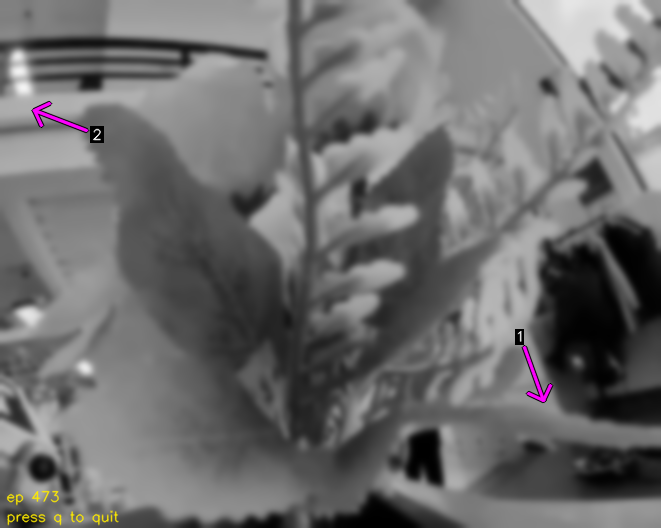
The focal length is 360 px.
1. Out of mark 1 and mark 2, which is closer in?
Mark 2.
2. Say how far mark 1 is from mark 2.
3.80 m.
